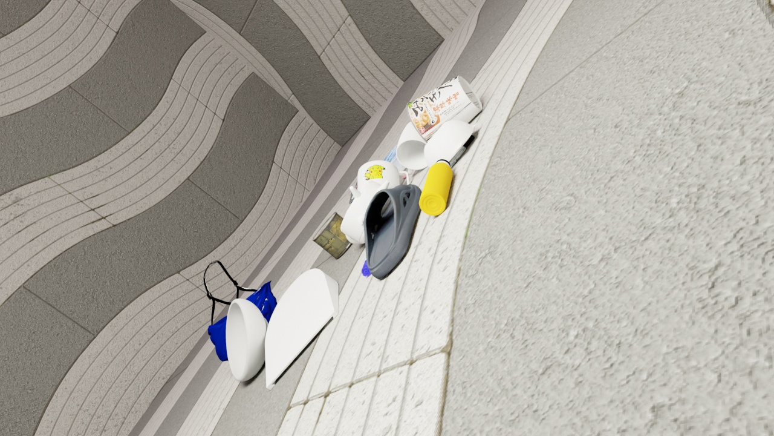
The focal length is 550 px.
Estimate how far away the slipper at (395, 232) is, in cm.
99.5
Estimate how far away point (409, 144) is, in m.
1.200
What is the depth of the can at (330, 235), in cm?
133.8
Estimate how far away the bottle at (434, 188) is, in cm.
94.0
